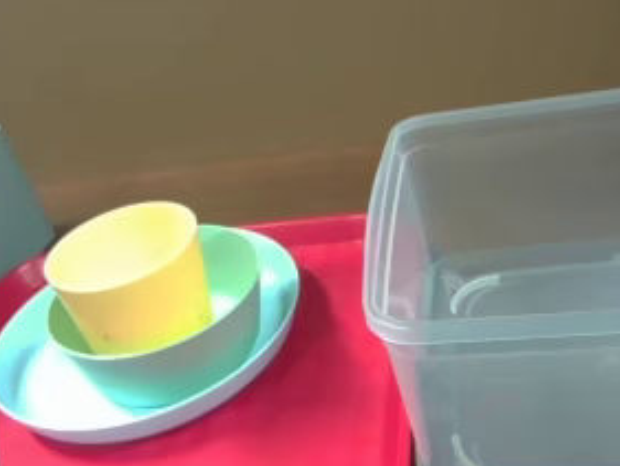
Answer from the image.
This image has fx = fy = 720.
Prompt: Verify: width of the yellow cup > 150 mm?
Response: No

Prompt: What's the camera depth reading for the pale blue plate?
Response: Depth: 397 mm.

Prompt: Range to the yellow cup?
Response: The camera is 347 mm from the yellow cup.

